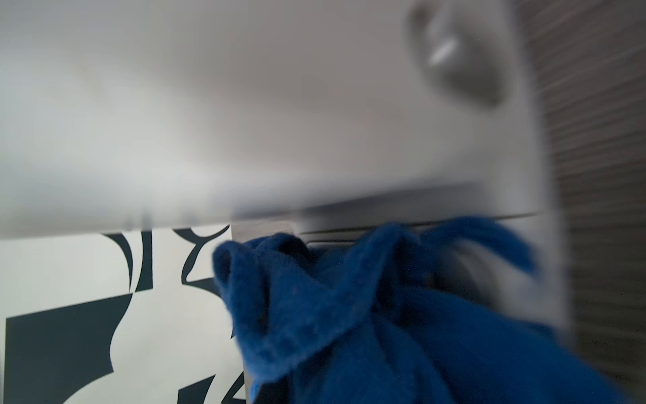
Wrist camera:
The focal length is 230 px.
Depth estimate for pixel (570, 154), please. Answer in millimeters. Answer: I'd say 59 millimeters.
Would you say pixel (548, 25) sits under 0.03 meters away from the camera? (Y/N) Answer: N
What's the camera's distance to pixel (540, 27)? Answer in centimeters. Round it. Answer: Roughly 6 centimeters from the viewpoint.
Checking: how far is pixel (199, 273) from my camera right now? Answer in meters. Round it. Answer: 0.43 meters, roughly.
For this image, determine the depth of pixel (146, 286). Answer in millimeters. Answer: Estimated at 389 millimeters.
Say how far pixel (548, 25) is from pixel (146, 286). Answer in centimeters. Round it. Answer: Around 51 centimeters.
